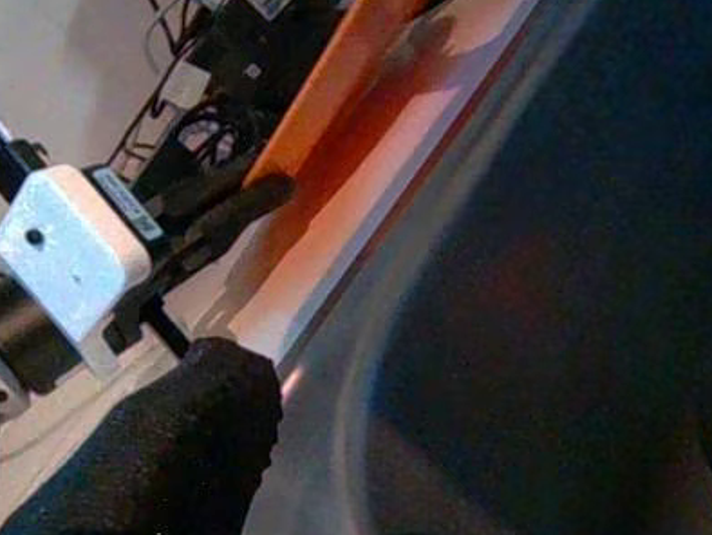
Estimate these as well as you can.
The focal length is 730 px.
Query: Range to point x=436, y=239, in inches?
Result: about 9.9 inches
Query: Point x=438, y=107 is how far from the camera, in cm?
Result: about 32.2 centimeters
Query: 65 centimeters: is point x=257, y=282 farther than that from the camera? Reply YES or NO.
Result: NO
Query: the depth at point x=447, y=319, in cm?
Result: about 24.1 centimeters
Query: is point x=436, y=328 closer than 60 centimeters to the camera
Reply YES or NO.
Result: YES
